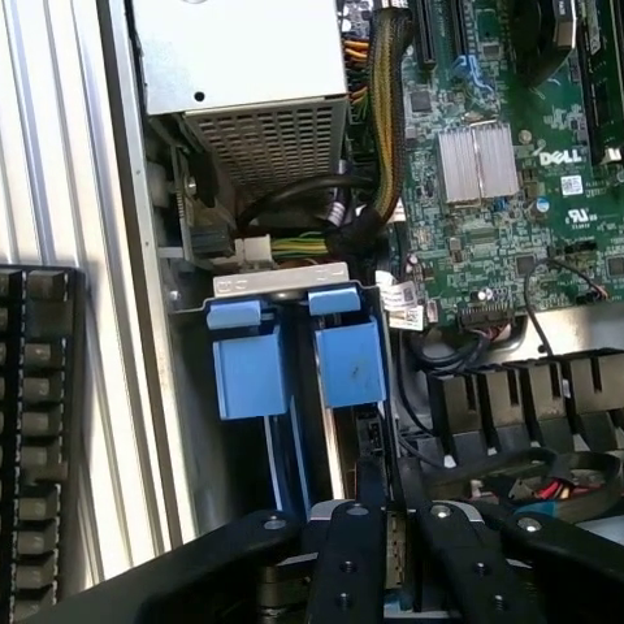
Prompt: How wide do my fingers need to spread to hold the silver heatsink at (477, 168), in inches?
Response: 1.7

